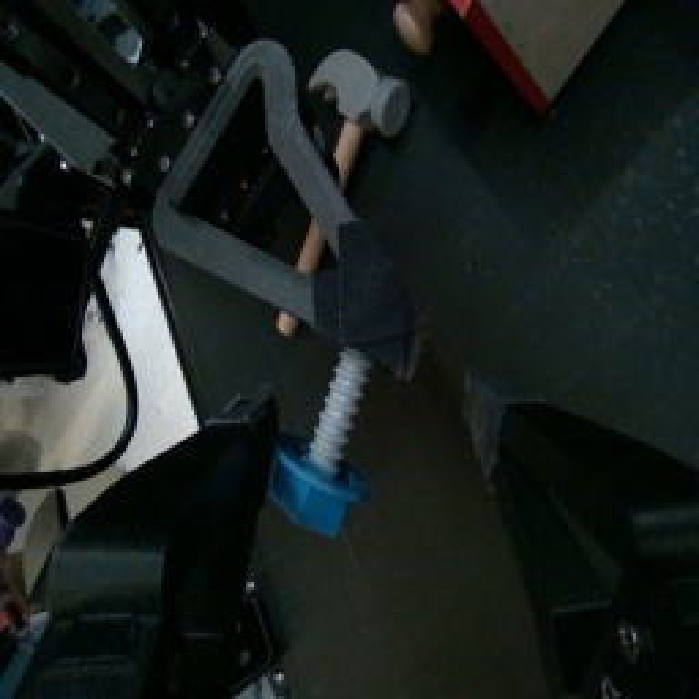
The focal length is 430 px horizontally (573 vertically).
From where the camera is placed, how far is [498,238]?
0.238 m

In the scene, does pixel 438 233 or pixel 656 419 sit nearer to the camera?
pixel 656 419

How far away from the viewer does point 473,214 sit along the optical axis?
0.814ft

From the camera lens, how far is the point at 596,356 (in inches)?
8.09

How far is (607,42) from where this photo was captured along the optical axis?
0.207m

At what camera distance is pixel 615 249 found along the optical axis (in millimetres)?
202

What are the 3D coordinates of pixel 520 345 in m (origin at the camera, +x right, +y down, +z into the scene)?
(0.090, -0.001, 0.229)

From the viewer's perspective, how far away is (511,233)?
0.767ft

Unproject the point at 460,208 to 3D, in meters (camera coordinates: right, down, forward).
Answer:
(0.064, -0.061, 0.254)

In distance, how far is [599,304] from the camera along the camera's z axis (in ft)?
0.673

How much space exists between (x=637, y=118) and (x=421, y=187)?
11.4cm

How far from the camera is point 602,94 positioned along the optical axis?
0.208 metres

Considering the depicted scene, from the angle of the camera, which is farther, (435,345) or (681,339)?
(435,345)

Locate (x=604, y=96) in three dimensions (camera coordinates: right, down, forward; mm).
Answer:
(124, -92, 207)

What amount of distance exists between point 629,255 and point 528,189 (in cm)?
5.6

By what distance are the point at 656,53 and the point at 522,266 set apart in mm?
90

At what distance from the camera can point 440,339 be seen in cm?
25.8

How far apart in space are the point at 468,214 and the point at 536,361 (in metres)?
0.075

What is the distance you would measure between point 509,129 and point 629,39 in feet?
0.195

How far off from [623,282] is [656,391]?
0.130 ft

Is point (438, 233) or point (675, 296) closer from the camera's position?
point (675, 296)
